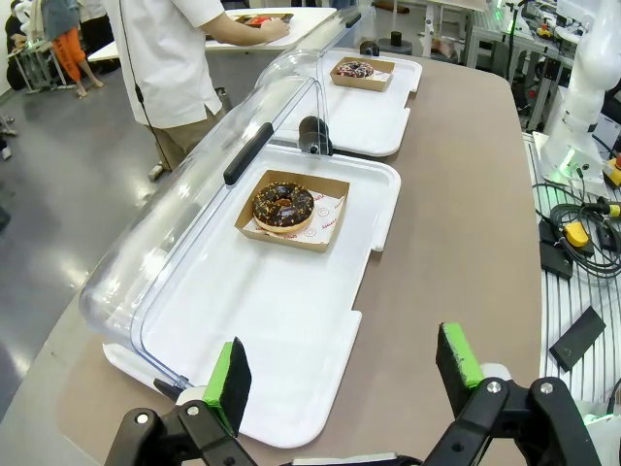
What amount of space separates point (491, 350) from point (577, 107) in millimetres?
699

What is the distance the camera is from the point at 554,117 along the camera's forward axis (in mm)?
1747

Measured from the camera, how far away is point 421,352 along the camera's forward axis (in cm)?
39.8

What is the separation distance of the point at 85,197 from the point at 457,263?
216.8cm

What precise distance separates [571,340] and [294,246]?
533mm

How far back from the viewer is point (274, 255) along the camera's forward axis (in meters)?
0.49

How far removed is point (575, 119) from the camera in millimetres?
675

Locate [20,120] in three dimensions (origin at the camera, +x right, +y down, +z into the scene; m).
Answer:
(-3.281, -1.333, 2.867)

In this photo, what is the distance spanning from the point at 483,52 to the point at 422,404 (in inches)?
118.23

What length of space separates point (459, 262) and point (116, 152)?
238.6 centimetres

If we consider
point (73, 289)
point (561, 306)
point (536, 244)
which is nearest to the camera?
point (536, 244)

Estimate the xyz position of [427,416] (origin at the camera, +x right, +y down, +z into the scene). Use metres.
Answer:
(0.133, 0.200, 0.348)

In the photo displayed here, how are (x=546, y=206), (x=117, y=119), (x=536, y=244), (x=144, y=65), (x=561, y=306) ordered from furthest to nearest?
(x=117, y=119) > (x=144, y=65) > (x=546, y=206) > (x=561, y=306) > (x=536, y=244)

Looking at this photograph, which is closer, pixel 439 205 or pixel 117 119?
pixel 439 205

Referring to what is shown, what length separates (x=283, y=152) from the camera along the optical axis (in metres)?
0.61

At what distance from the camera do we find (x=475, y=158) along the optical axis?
619mm

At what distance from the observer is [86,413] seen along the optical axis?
0.36 metres

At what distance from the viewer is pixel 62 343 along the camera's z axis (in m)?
1.30

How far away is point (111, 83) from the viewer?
119.44 inches

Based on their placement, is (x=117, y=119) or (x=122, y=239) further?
(x=117, y=119)

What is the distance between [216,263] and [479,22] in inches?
87.30

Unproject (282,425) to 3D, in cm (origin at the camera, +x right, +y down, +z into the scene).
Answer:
(-2.9, 20.4, 34.7)

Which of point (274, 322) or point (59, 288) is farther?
point (59, 288)
